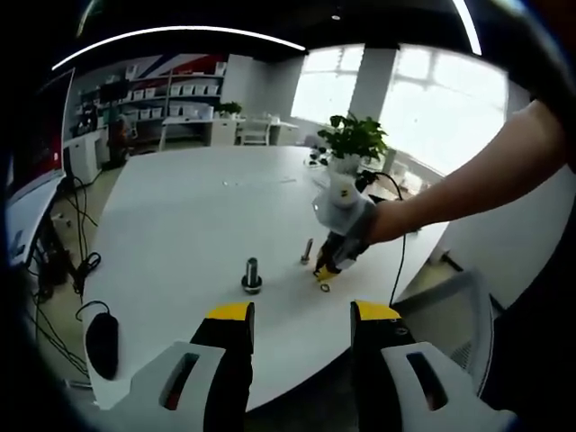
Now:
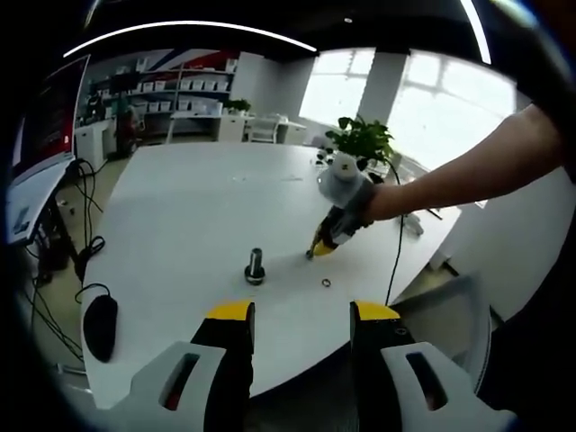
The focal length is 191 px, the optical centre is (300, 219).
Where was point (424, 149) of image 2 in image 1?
[417, 143]
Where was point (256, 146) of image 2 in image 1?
[248, 149]
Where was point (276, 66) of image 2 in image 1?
[266, 66]
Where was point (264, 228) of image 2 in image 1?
[258, 234]
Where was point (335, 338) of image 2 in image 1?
[335, 346]
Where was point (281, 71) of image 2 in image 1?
[270, 72]
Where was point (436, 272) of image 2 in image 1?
[436, 265]
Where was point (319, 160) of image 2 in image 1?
[312, 160]
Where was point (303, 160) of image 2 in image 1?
[297, 161]
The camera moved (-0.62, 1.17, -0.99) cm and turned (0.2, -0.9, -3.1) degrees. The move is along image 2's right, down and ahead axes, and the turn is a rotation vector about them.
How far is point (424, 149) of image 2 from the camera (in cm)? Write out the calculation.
In image 1: (417, 143)
Lens distortion: too large to triangulate
Depth ≈ 208.9 cm
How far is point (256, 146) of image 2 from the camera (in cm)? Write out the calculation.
In image 1: (248, 149)
Lens distortion: small
With the camera's turn undone = (248, 149) rotated by (-0.2, 0.9, 3.1) degrees = (255, 147)
Parallax in x = 255 − 256 = -1 px, too small to triangulate
Depth ≈ 110.7 cm
